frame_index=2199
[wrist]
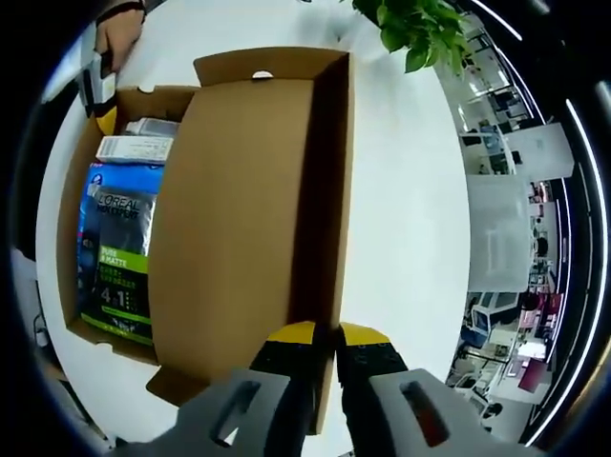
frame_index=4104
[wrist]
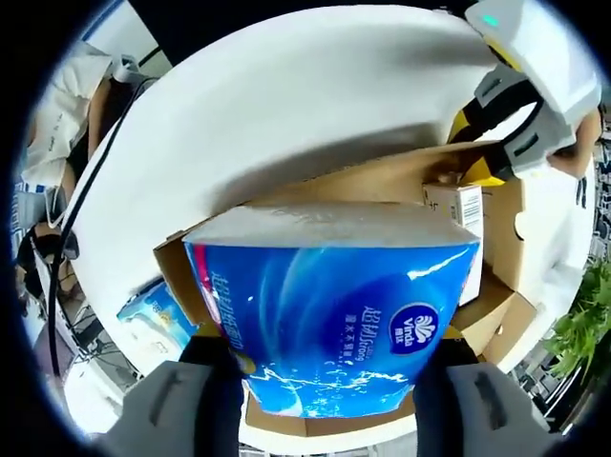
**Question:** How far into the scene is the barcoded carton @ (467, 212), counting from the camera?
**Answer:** roughly 0.13 meters

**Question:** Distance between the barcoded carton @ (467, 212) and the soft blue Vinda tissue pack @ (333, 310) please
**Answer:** roughly 0.14 meters

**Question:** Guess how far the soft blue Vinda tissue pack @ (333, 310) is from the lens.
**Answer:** roughly 0.05 meters

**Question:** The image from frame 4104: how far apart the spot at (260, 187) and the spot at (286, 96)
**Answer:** roughly 0.10 meters

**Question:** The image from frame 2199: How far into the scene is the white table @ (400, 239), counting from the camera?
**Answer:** roughly 0.38 meters

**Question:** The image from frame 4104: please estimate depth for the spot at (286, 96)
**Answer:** roughly 0.16 meters

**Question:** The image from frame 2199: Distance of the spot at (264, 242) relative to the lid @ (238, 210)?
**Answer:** roughly 0.03 meters

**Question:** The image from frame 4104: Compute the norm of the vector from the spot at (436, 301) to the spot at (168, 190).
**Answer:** roughly 0.25 meters

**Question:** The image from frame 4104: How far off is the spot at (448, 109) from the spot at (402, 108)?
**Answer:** roughly 0.07 meters

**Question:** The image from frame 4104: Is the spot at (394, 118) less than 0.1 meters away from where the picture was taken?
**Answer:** no

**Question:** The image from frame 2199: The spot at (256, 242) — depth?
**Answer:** roughly 0.14 meters

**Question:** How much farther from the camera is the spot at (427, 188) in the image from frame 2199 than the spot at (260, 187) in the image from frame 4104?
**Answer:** 0.26 meters

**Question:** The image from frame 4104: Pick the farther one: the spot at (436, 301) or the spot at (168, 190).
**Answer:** the spot at (168, 190)

